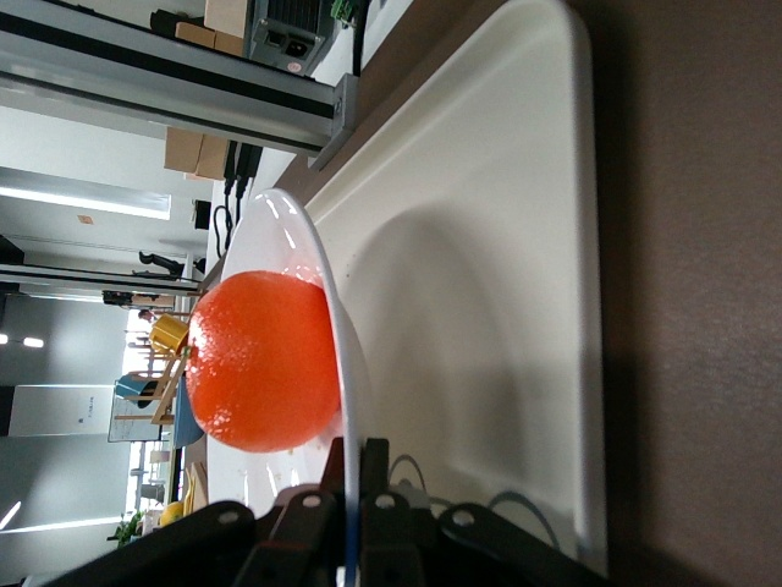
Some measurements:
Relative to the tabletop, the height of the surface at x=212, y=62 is 8.9 centimeters.
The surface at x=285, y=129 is 3.9 centimeters above the tabletop.
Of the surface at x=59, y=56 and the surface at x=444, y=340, the surface at x=59, y=56 is higher.
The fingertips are 3.3 centimeters off the tabletop.
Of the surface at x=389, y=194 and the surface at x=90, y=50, the surface at x=389, y=194 is lower.
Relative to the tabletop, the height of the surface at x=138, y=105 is 12.8 centimeters.
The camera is 10.1 centimeters above the tabletop.
